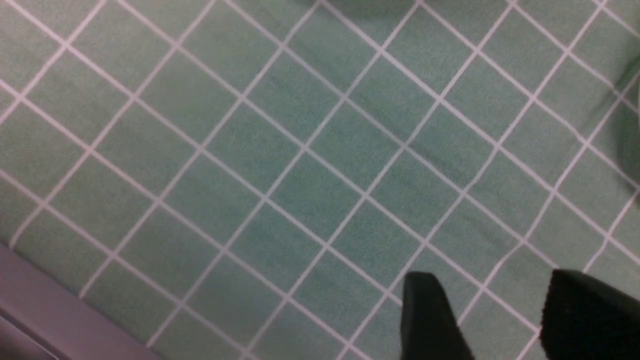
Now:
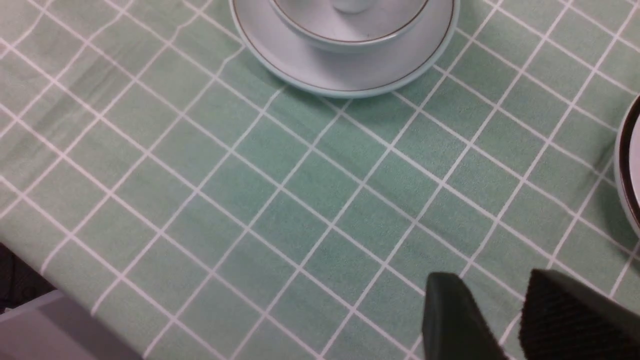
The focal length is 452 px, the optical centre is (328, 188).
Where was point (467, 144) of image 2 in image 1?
[473, 50]
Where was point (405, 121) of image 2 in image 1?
[401, 16]
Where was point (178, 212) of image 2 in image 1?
[111, 125]
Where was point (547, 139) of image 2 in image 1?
[566, 48]
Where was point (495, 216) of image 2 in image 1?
[496, 141]
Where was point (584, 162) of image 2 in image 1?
[604, 79]
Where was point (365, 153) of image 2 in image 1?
[349, 57]
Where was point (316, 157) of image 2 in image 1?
[287, 59]
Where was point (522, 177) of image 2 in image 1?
[532, 94]
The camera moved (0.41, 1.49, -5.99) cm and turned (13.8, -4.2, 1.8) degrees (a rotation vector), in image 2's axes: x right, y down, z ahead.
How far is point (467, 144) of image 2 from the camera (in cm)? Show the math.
In image 1: (473, 50)
Lens distortion: small
With the camera's turn undone = (473, 50) rotated by (-13.8, 4.2, -1.8) degrees = (501, 156)
Parallax in x = 501 − 467 = 34 px
Pixels from centre = 501 − 328 = 173 px
Depth = (focal length × move right − pixels from centre × move ahead) ÷ parallax = (452 × 0.41 − 173 × (-5.99)) ÷ 34 = (185.32 − (-1036.27)) ÷ 34 = 1221.59 ÷ 34 = 35.9 cm
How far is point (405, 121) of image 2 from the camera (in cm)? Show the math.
In image 1: (401, 16)
Lens distortion: small
With the camera's turn undone = (401, 16) rotated by (-13.8, 4.2, -1.8) degrees = (427, 128)
Parallax in x = 427 − 405 = 22 px
Pixels from centre = 427 − 328 = 99 px
Depth = (focal length × move right − pixels from centre × move ahead) ÷ parallax = (452 × 0.41 − 99 × (-5.99)) ÷ 22 = (185.32 − (-593.01)) ÷ 22 = 778.33 ÷ 22 = 35.4 cm
